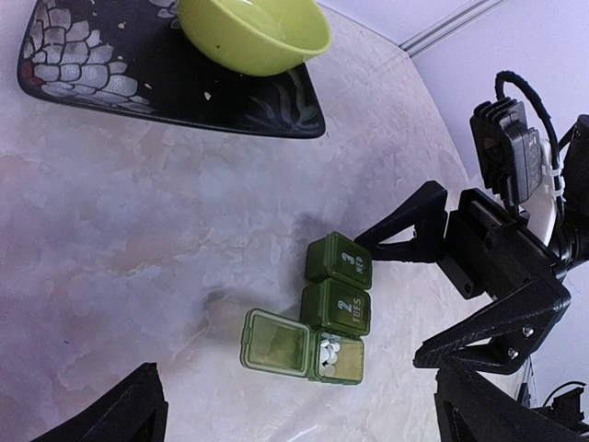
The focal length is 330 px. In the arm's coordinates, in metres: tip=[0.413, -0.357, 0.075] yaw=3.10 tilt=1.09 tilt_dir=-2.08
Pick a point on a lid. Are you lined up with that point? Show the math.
Lid: pixel (274, 341)
Spot straight below the gripper: (209, 376)
Gap right in the picture: about 0.024 m
Gap up in the picture: about 0.019 m
Picture right, in the arm's axes = (cos(yaw), sin(yaw)) = (cos(3.10), sin(3.10)) = (-0.999, 0.042)
Picture up, in the arm's axes = (-sin(yaw), cos(yaw)) = (-0.042, -0.999)
Move = gap right * picture right + gap up * picture up = 0.024 * (-0.999, 0.042) + 0.019 * (-0.042, -0.999) = (-0.025, -0.018) m
New position = tip + move = (0.413, -0.357) + (-0.025, -0.018) = (0.388, -0.375) m
Distance to move = sqrt((-0.025)^2 + (-0.018)^2) = 0.031 m
Lined up (within 0.02 m)? 0.031 >= 0.02, so no
